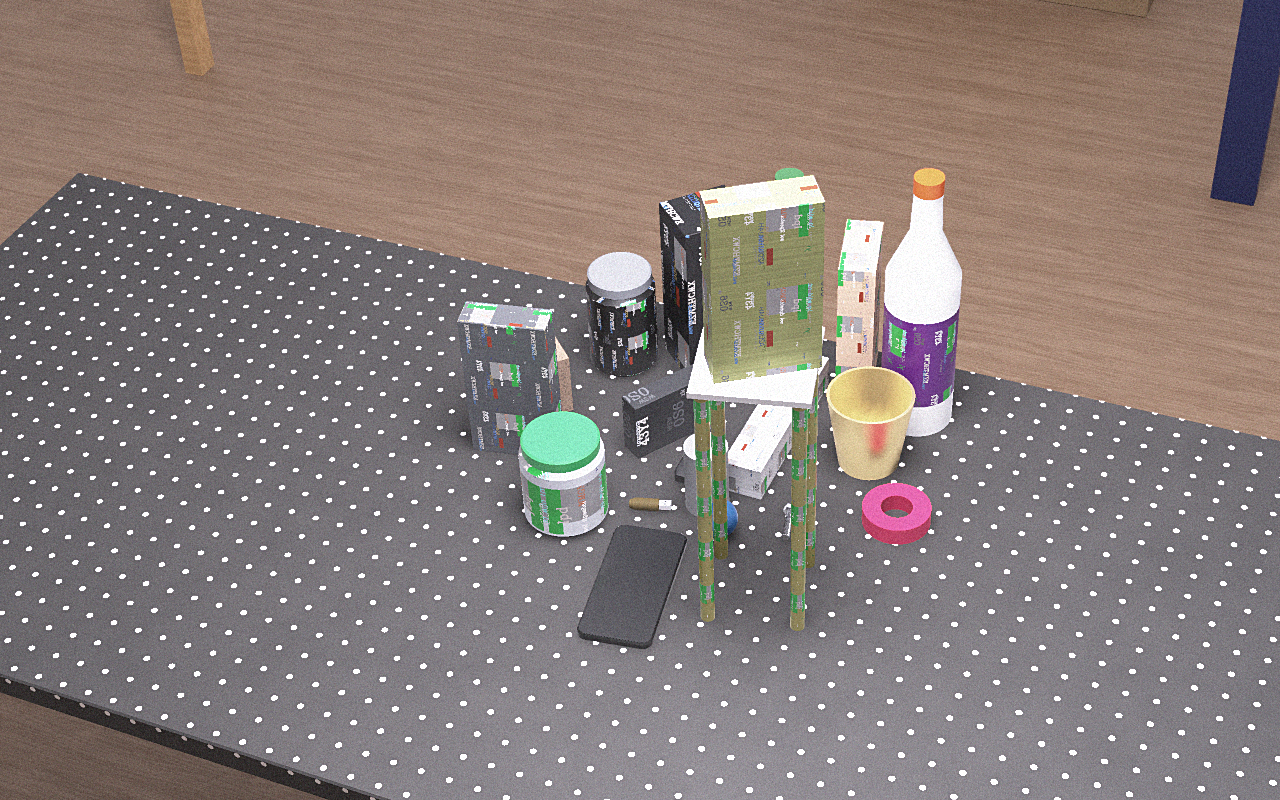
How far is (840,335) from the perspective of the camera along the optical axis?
2.100 meters

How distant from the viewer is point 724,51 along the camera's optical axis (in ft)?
13.693

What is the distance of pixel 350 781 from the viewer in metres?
1.801

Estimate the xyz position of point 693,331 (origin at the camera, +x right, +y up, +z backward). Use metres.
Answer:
(0.057, 0.073, -2.154)

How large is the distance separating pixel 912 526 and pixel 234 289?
0.868 metres

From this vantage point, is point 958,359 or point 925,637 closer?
point 925,637

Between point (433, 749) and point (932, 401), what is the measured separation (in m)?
0.637

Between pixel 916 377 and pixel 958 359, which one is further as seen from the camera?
pixel 958 359

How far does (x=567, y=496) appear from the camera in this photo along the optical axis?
6.502 ft

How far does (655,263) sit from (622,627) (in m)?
1.775

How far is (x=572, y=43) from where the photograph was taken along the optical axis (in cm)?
422.4

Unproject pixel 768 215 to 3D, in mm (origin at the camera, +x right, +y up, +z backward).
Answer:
(104, 150, -1641)

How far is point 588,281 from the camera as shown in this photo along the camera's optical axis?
84.78 inches

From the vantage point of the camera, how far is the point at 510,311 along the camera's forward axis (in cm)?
202.5

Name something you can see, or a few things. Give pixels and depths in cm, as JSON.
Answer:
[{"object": "jar", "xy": [563, 474], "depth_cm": 196.8}]

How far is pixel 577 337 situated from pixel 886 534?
46.3 cm

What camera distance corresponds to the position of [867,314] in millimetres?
2076

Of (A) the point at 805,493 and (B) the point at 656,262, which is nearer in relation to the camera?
(A) the point at 805,493
